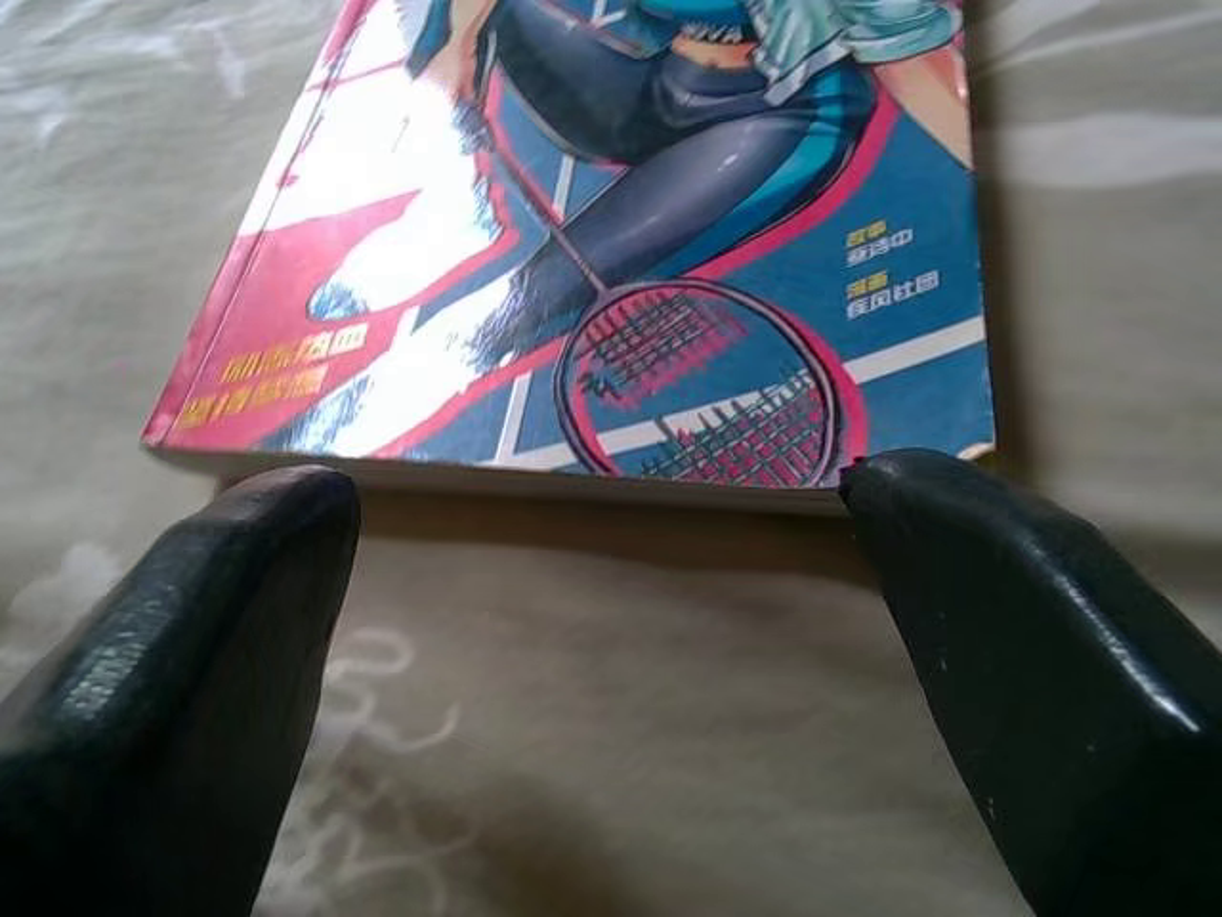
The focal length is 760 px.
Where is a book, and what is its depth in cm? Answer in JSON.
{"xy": [642, 249], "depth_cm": 13.2}
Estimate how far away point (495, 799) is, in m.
0.11
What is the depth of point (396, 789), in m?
0.12
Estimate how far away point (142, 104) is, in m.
0.21
